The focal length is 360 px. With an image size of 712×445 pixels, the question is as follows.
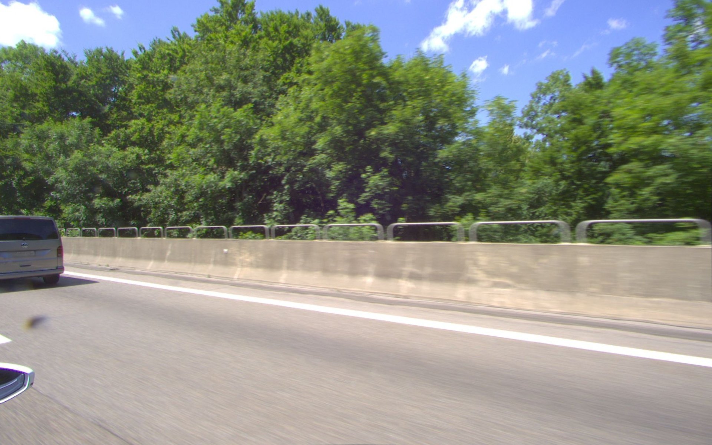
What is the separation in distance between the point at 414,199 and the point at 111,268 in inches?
493

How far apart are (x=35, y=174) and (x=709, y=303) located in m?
45.0

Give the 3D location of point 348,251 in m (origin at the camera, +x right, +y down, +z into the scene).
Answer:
(-0.20, 0.52, 8.90)

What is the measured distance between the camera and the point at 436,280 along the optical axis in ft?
25.1

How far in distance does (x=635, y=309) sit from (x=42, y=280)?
1562 centimetres

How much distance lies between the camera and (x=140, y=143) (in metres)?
31.3

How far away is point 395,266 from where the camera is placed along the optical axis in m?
8.15

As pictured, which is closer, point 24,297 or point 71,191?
point 24,297

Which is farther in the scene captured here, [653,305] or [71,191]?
[71,191]

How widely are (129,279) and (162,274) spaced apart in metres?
1.13

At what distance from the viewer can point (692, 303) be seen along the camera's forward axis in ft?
18.0

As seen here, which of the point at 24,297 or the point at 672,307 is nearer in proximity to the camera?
the point at 672,307

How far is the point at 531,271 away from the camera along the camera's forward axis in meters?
6.69

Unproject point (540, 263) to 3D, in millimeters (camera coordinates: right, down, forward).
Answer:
(3364, 603, 6645)

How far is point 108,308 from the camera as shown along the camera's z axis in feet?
23.5

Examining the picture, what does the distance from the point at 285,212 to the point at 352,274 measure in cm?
1005

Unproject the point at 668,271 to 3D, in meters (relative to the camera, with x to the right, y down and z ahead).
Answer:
(4.87, 0.63, 5.69)

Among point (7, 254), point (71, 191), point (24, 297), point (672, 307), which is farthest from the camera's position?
point (71, 191)

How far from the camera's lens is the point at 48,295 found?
8789 mm

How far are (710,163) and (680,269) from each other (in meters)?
6.05

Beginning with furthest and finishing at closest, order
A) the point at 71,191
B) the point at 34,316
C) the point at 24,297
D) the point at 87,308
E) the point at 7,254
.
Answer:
the point at 71,191 → the point at 7,254 → the point at 24,297 → the point at 87,308 → the point at 34,316

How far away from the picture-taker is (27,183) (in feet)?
115

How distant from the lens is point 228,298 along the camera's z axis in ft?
26.6
